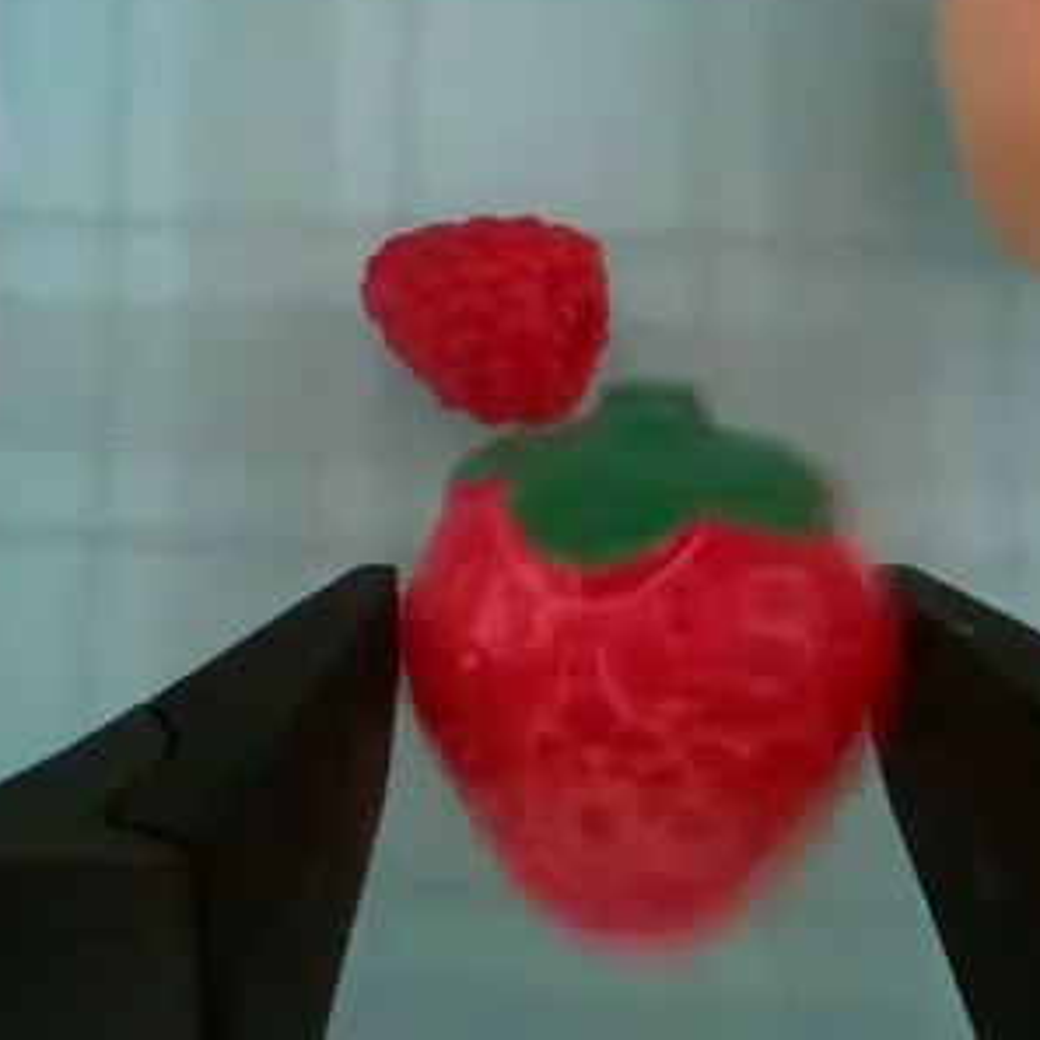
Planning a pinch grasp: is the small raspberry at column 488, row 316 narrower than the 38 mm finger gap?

yes

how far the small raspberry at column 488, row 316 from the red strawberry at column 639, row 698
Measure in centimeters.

Around 4.6 cm.

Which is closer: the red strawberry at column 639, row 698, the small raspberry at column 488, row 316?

Closer: the red strawberry

